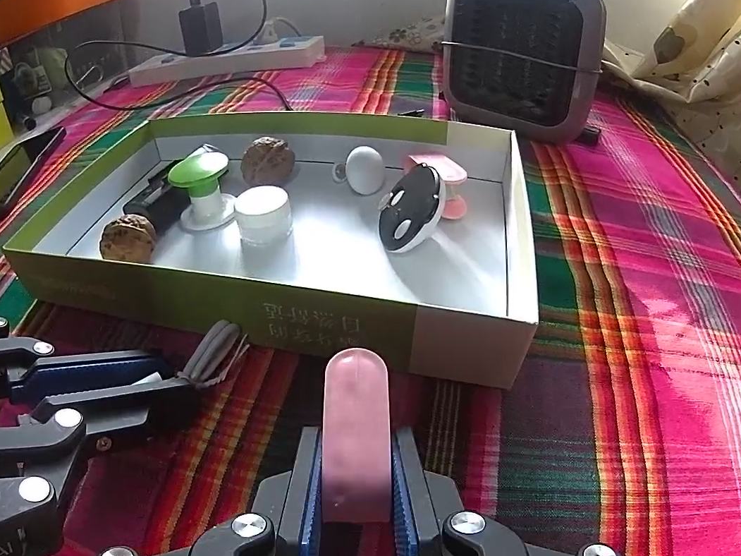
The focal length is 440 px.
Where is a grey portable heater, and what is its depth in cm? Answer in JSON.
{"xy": [524, 32], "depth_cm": 22.5}
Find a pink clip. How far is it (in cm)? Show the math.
Position in the image: (356, 379)
Edges: (356, 348), (356, 523)
Span in pixels = 523 − 348 = 175 px
Actual span ≈ 4.8 cm
Depth = focal length × actual span / span in pixels = 440 × 4.8 / 175 = 12.1 cm
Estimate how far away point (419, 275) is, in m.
0.185
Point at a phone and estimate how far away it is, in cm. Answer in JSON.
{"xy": [11, 175], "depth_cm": 29.3}
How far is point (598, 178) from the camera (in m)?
0.249
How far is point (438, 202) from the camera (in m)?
0.168
